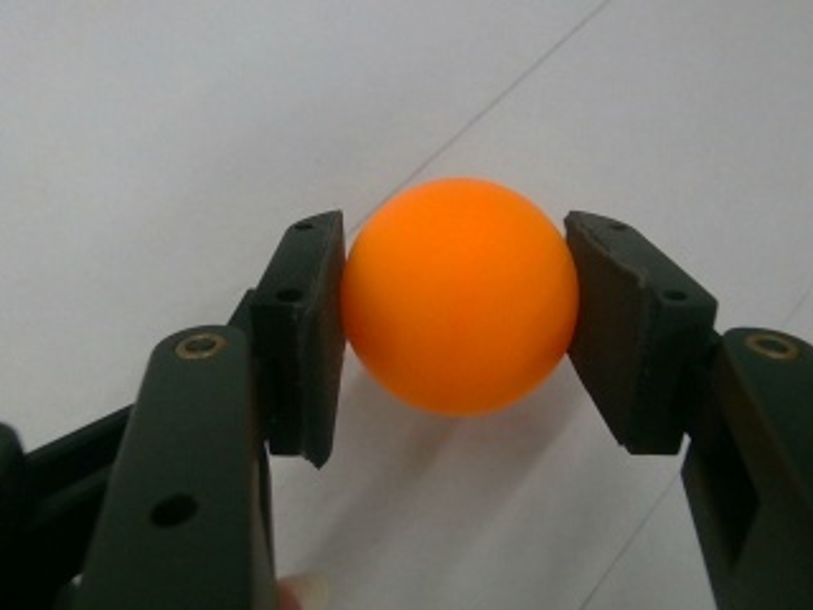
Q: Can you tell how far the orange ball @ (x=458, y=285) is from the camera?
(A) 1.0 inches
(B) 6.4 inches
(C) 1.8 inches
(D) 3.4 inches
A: (D) 3.4 inches
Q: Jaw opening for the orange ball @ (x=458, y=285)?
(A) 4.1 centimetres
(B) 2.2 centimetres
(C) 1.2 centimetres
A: (A) 4.1 centimetres
